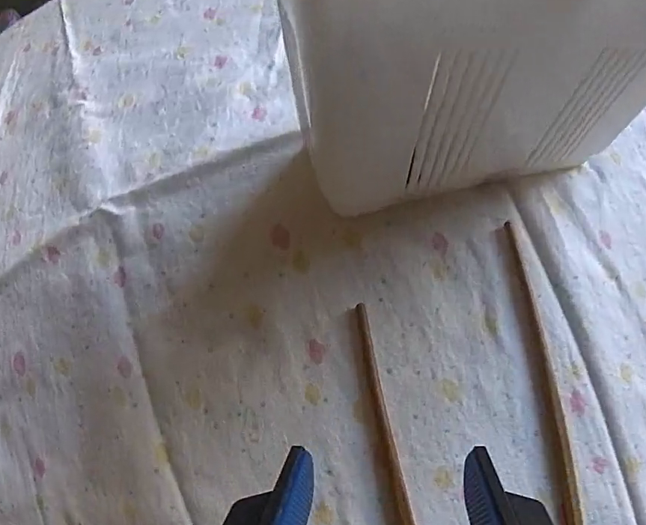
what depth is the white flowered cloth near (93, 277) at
approximately 19.9 cm
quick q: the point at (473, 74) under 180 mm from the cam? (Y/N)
Y
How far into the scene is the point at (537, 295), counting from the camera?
approximately 18.3 cm
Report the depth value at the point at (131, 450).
approximately 17.2 cm
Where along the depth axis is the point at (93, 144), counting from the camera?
approximately 22.4 cm
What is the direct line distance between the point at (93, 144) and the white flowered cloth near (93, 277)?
approximately 7.7 cm
